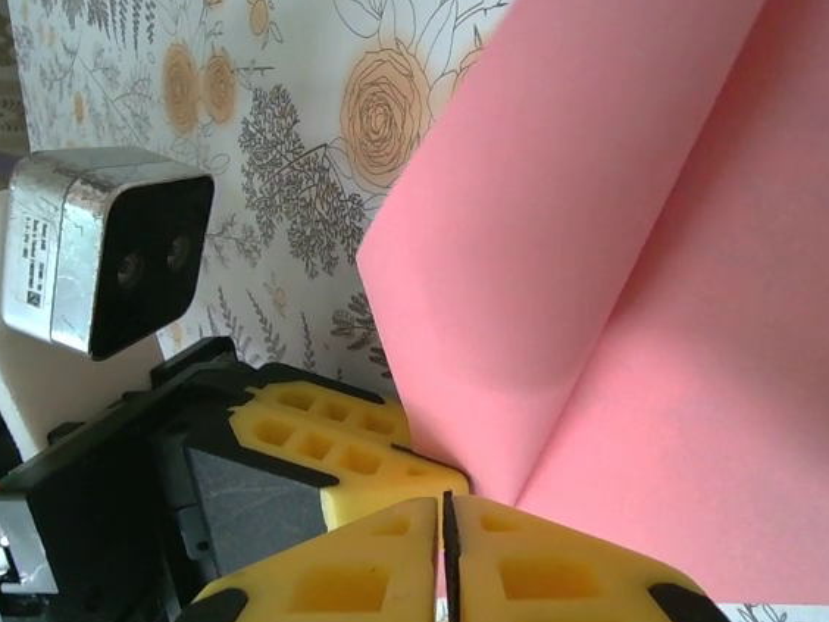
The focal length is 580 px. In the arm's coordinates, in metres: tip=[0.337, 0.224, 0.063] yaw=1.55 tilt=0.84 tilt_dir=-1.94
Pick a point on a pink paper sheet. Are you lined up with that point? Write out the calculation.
Pink paper sheet: pixel (729, 441)
Going straight down, the gripper lands at: (610, 429)
Offset right in the image: about 0.026 m
Offset up in the image: about 0.006 m (measured parallel to the ground, though from here the point appears below the landing spot)
Image right, in the arm's axes = (cos(yaw), sin(yaw)) = (cos(1.55), sin(1.55)) = (0.021, 1.000)
Image up, in the arm's axes = (-sin(yaw), cos(yaw)) = (-1.000, 0.021)
Move = offset right * image right + offset up * image up = 0.026 * (0.021, 1.000) + 0.006 * (-1.000, 0.021) = (-0.005, 0.026) m
New position = tip + move = (0.337, 0.224) + (-0.005, 0.026) = (0.332, 0.250) m
Length of the move = sqrt((-0.005)^2 + 0.026^2) = 0.026 m
Lined up (within 0.02 m)? 0.026 >= 0.02, so no
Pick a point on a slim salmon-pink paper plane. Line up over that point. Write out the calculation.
Slim salmon-pink paper plane: pixel (631, 262)
Going straight down, the gripper lands at: (610, 429)
Offset right in the image: about 0.005 m
Offset up in the image: about 0.039 m
Image right, in the arm's axes = (cos(yaw), sin(yaw)) = (cos(1.55), sin(1.55)) = (0.021, 1.000)
Image up, in the arm's axes = (-sin(yaw), cos(yaw)) = (-1.000, 0.021)
Move = offset right * image right + offset up * image up = 0.005 * (0.021, 1.000) + 0.039 * (-1.000, 0.021) = (-0.039, 0.006) m
New position = tip + move = (0.337, 0.224) + (-0.039, 0.006) = (0.298, 0.230) m
Length of the move = sqrt((-0.039)^2 + 0.006^2) = 0.039 m
Already lined up (within 0.02 m)? 0.039 >= 0.02, so no
